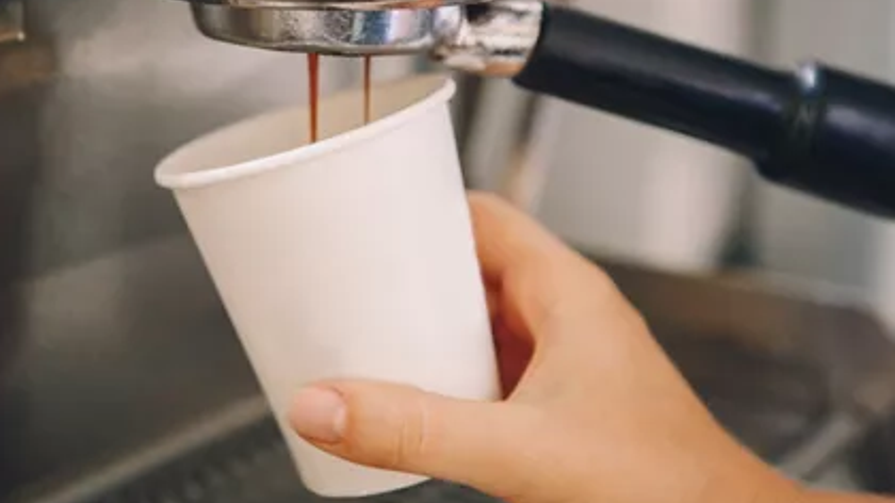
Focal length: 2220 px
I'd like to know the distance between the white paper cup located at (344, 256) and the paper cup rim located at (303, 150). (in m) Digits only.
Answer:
0.033
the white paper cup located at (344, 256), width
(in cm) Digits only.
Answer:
6.5
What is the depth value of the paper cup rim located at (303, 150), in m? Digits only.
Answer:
0.535
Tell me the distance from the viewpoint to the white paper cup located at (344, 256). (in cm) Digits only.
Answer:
55.3
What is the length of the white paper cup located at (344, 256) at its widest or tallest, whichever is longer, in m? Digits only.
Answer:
0.098
